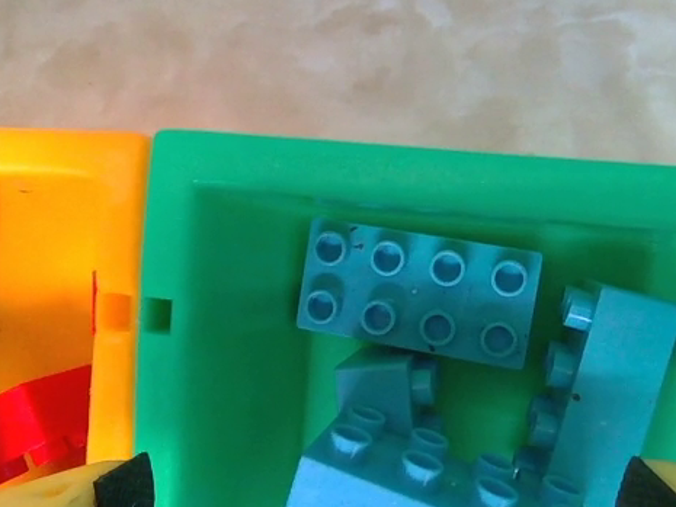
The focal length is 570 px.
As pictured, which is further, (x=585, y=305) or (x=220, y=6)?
(x=220, y=6)

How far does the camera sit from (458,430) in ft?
0.546

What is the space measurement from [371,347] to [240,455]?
48mm

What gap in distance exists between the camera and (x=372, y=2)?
179 mm

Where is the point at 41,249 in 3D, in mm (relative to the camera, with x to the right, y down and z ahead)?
(-104, -1, 208)

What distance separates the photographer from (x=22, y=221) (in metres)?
0.210

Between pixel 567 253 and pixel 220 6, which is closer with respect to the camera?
pixel 567 253

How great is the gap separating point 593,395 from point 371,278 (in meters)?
0.063

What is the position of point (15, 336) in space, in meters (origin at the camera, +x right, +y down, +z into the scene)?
(-0.115, 0.030, 0.211)

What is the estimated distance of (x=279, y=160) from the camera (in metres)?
0.104

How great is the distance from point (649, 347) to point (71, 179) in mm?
131

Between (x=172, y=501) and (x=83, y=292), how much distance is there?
11.4cm

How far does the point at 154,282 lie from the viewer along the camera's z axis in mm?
110

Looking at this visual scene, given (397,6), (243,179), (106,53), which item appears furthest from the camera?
(106,53)

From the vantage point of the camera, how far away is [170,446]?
4.30 inches

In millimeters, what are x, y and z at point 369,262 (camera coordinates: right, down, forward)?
(9, 2, 154)

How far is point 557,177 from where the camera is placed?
92 mm

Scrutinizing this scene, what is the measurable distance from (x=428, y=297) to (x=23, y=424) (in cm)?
12.4

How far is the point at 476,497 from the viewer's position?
11.2 cm

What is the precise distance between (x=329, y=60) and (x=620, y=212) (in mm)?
118

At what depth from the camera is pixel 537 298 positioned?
0.158 metres

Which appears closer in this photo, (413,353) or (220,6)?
(413,353)

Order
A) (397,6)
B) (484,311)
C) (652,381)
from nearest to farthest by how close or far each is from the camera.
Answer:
(652,381) → (484,311) → (397,6)
